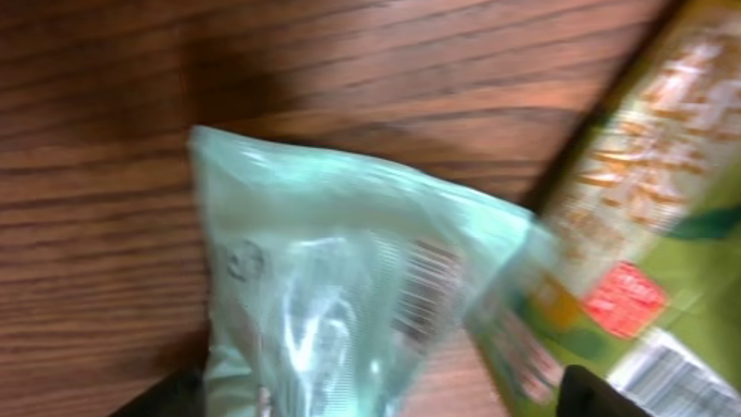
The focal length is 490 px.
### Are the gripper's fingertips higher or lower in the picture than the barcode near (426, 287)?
The gripper's fingertips are lower in the picture.

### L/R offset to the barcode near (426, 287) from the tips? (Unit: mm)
Looks like 16mm right.

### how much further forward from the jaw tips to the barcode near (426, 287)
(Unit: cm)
Approximately 4.4cm.

